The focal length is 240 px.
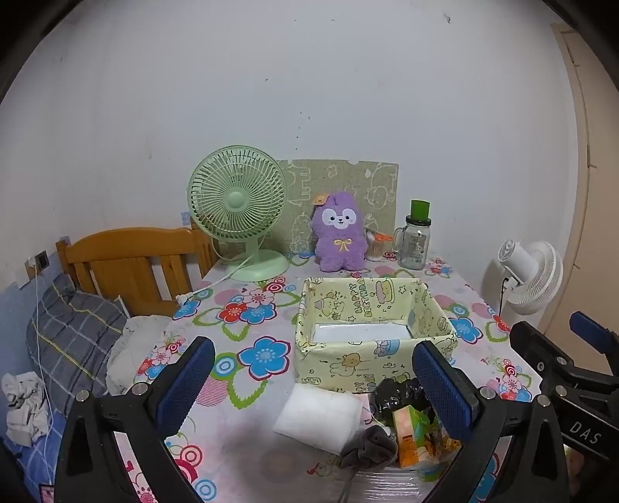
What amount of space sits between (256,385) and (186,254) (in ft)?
1.941

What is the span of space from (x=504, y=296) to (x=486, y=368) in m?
0.548

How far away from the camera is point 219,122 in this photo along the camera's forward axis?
56.2 cm

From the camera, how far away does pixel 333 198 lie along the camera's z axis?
0.644 m

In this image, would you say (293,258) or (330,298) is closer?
(330,298)

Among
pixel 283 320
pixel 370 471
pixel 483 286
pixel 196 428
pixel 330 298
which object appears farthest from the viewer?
pixel 483 286

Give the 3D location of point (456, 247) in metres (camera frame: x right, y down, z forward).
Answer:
(0.516, -0.082, 0.737)

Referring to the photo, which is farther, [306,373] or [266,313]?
[266,313]

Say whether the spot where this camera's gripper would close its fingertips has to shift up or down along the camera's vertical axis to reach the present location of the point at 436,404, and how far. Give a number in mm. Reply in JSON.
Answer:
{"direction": "down", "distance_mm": 20}

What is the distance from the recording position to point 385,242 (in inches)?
28.21

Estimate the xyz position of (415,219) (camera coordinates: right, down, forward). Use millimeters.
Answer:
(271, -134, 573)

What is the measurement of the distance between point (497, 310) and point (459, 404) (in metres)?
0.907

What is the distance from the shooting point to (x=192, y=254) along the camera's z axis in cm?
72.7

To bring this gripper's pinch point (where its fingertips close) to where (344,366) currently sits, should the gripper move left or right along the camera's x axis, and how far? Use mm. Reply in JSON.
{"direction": "right", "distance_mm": 37}

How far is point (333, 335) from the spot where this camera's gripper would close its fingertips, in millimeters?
268

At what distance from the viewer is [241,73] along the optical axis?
0.493 metres

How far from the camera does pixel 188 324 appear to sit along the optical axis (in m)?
0.419

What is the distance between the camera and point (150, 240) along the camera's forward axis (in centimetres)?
67.4

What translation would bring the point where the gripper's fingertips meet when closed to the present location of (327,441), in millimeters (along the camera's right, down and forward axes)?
(17, 149, 78)

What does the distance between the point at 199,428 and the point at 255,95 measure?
0.764 metres

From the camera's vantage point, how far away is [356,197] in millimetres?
674

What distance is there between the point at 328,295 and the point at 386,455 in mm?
259

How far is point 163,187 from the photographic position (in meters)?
0.634

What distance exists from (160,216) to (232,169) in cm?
42.8

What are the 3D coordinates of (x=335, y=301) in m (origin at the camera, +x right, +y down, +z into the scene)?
(0.038, 0.051, 0.387)

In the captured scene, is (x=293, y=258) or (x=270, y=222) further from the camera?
(x=293, y=258)

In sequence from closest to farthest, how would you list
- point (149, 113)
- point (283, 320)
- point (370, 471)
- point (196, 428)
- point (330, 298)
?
point (370, 471) → point (196, 428) → point (330, 298) → point (283, 320) → point (149, 113)
